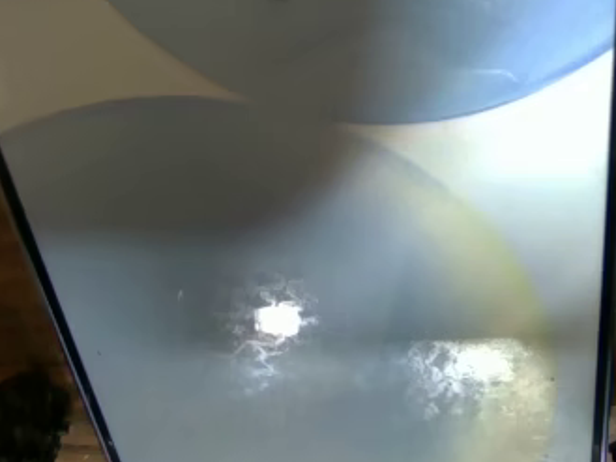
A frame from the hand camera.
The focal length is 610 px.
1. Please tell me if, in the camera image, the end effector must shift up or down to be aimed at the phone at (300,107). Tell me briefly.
In the picture, up.
